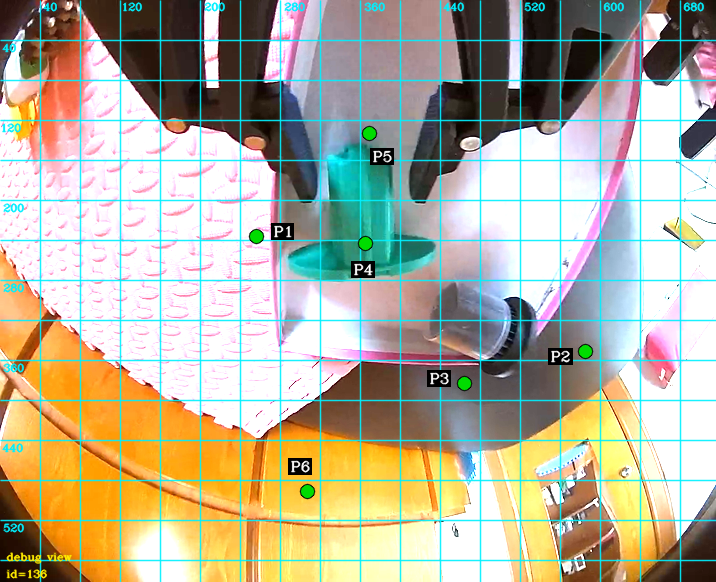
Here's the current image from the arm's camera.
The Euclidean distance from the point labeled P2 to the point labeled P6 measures 20 inches.
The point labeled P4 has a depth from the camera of 5 inches.
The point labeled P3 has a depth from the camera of 13 inches.
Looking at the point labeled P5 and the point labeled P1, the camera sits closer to the point labeled P5.
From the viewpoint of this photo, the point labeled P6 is 12 inches away.
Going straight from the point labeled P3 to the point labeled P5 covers 13 inches.
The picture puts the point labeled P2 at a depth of 13 inches.
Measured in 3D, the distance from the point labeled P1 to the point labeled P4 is 3 inches.
